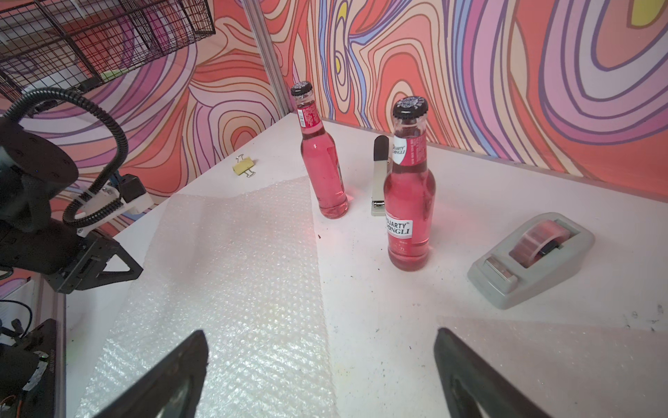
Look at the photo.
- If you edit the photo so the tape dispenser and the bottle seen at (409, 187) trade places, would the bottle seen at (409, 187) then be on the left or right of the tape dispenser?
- Right.
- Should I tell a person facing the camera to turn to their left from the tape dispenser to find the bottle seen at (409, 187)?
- No.
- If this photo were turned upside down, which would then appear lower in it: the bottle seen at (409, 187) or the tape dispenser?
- The bottle.
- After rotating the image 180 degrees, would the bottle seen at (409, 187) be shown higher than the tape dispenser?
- No.
